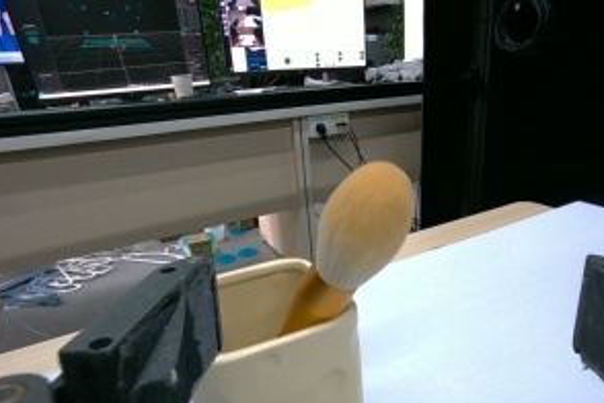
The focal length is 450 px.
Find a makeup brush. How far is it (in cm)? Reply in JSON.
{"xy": [364, 225], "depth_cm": 17.5}
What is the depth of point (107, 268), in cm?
205.1
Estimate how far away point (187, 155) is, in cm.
147.5
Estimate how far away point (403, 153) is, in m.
1.944
